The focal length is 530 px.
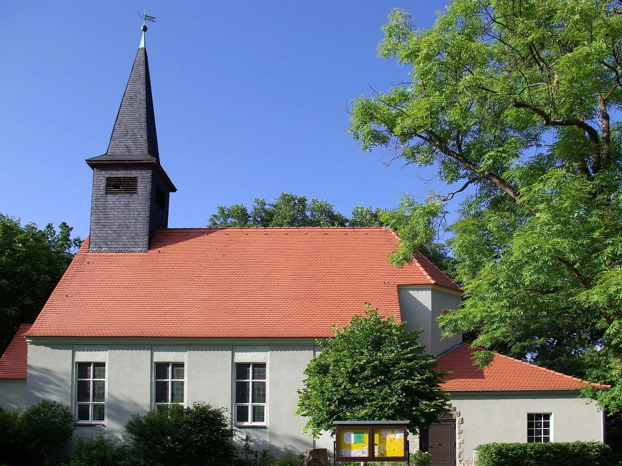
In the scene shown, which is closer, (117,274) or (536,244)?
(536,244)

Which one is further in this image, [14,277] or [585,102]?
[14,277]

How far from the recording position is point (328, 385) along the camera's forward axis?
12728 millimetres

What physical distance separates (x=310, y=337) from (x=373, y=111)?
25.2 ft

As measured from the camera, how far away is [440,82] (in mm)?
13581

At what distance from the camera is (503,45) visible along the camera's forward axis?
13.6 meters

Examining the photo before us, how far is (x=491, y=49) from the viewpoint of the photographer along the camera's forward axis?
44.3 feet

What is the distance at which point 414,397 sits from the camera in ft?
40.4

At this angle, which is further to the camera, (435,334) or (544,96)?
(435,334)

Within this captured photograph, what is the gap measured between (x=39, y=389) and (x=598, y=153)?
1874 cm

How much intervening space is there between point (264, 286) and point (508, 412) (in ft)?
31.2

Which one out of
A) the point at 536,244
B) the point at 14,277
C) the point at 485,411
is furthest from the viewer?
the point at 14,277

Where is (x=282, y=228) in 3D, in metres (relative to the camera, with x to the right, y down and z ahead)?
(-1.18, -0.20, 21.88)

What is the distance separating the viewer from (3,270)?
78.4ft

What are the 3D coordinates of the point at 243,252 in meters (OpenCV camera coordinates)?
(-2.69, 0.79, 21.04)

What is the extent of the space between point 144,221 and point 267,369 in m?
8.13

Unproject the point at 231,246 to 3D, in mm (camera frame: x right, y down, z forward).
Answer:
(-3210, 565, 21315)

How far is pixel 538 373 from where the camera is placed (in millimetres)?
17884

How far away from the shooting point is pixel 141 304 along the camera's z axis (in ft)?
62.7

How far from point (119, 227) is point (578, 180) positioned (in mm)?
16862

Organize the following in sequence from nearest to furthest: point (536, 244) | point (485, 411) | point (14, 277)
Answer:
point (536, 244)
point (485, 411)
point (14, 277)

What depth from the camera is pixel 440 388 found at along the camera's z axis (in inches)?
551

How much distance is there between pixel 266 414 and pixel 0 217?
17767 millimetres
